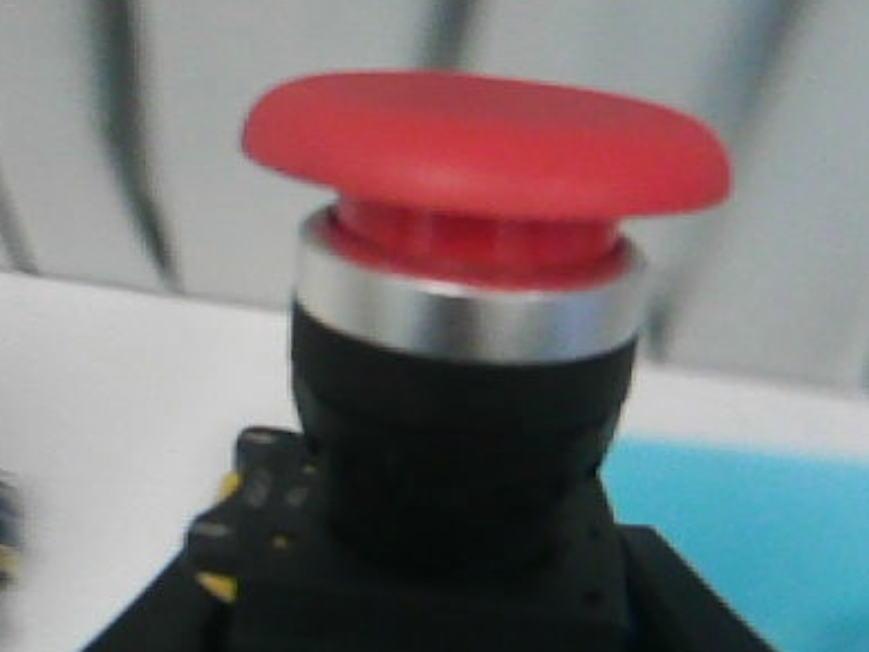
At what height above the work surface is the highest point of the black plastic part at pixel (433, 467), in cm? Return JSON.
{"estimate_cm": 32.3}
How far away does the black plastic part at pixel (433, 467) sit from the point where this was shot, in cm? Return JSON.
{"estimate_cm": 9.1}
